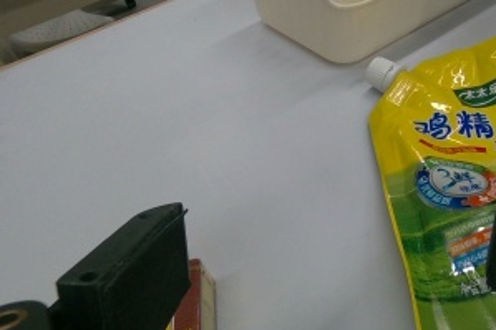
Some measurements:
Width across the white cap, please. Roughly is fine.
2 cm, roughly.
Give me the range from the camera to the white divided bin located at 344,29. Roughly is fine.
I'd say 25 cm.
